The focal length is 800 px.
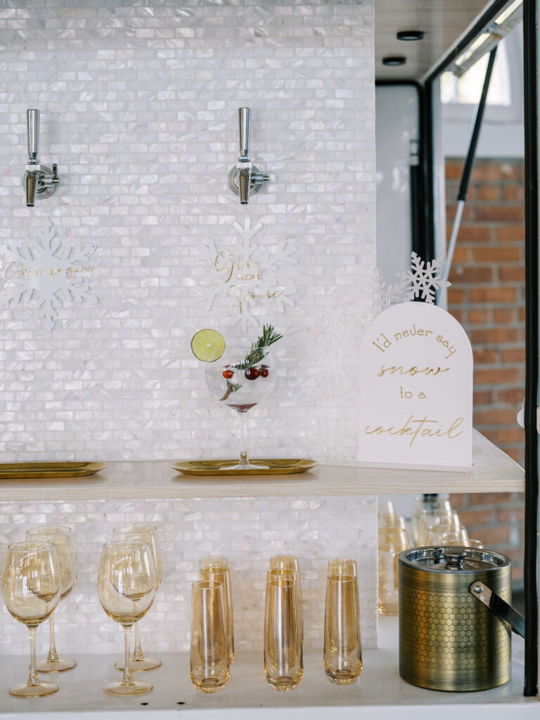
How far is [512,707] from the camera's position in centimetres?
127

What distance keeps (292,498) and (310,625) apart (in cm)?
24

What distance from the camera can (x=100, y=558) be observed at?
4.45ft

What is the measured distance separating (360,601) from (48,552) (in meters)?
0.59

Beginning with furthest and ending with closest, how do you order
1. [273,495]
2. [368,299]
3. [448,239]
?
[448,239], [368,299], [273,495]

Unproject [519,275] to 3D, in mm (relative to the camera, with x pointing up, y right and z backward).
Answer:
(324, 960, -3080)

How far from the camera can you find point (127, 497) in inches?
48.5

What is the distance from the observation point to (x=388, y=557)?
5.55 feet

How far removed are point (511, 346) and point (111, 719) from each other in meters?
2.29

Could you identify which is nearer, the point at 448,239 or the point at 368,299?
the point at 368,299

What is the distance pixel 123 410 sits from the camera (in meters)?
1.49

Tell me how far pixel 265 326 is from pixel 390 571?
23.8 inches

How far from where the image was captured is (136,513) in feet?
4.95

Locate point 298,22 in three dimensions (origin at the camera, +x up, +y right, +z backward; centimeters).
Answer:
(62, 5, -148)

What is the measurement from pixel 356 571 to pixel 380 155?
3.64 ft

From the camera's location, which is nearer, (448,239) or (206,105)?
(206,105)

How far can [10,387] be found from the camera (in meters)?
1.50

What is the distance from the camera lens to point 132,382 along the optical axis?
4.90ft

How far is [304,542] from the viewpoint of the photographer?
1506 millimetres

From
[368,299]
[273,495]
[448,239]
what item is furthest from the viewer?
[448,239]

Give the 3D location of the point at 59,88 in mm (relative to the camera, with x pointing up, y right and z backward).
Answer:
(503, -391, -1483)

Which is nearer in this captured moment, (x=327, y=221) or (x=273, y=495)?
(x=273, y=495)

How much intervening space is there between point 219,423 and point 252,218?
0.39 metres
